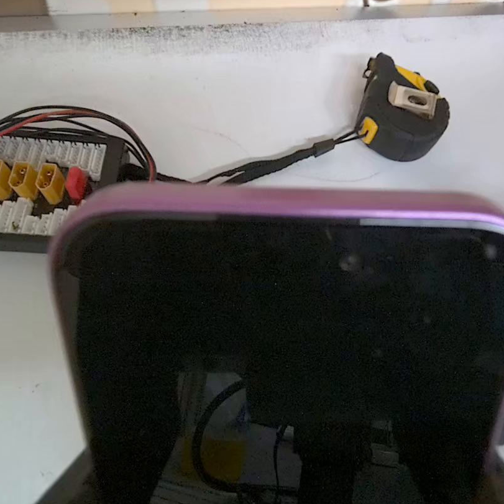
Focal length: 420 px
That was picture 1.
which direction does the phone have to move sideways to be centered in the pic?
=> Left.
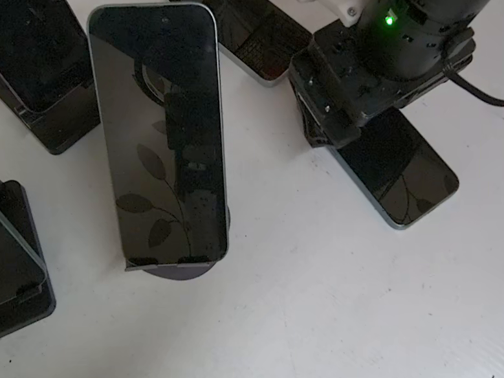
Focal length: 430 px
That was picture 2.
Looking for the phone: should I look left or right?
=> Left.
